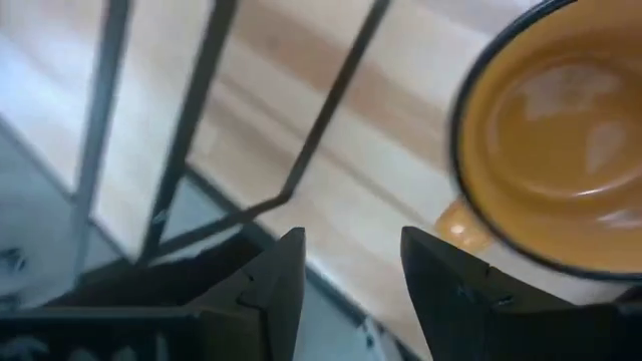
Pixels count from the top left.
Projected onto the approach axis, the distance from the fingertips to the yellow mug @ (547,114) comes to 4.2 inches.
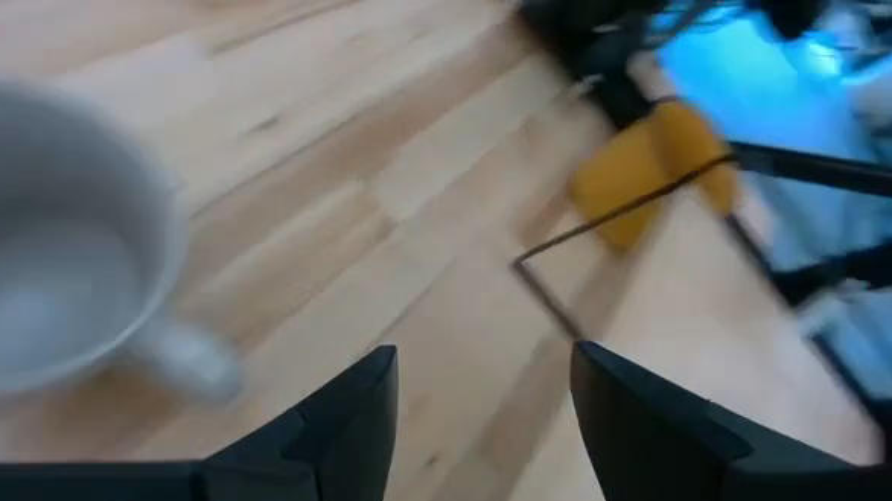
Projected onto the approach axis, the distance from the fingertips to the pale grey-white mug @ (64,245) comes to 5.1 inches.
